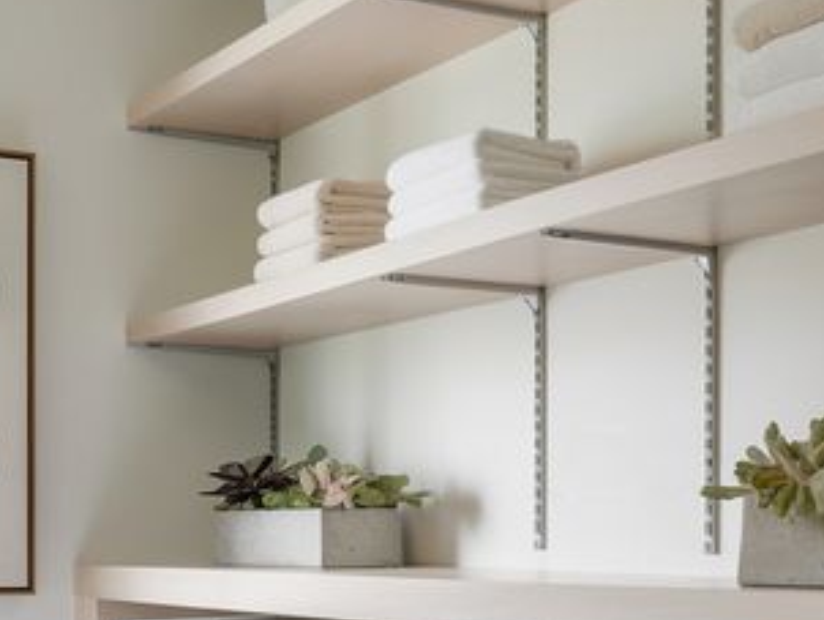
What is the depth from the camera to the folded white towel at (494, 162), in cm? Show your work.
Edges: (389, 167), (579, 154)
Physical span parallel to the image plane ~ 27.9 cm
Apparent span = sqrt((579 - 389)**2 + (167 - 154)**2) = 190 px
Focal length ~ 1780 px
Depth = focal length * physical span / apparent span = 1780 * 27.9 / 190 = 261.4 cm
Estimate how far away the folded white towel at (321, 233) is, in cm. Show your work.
Edges: (258, 237), (384, 229)
Physical span parallel to the image plane ~ 21.8 cm
Apparent span = sqrt((384 - 258)**2 + (237 - 229)**2) = 126 px
Depth = focal length * physical span / apparent span = 1780 * 21.8 / 126 = 308.0 cm
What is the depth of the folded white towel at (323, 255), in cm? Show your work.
Edges: (253, 278), (377, 238)
Physical span parallel to the image plane ~ 22.7 cm
Apparent span = sqrt((377 - 253)**2 + (278 - 238)**2) = 130 px
Depth = focal length * physical span / apparent span = 1780 * 22.7 / 130 = 310.8 cm
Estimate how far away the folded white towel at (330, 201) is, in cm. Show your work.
Edges: (257, 208), (387, 195)
Physical span parallel to the image plane ~ 22.4 cm
Apparent span = sqrt((387 - 257)**2 + (208 - 195)**2) = 131 px
Depth = focal length * physical span / apparent span = 1780 * 22.4 / 131 = 304.4 cm
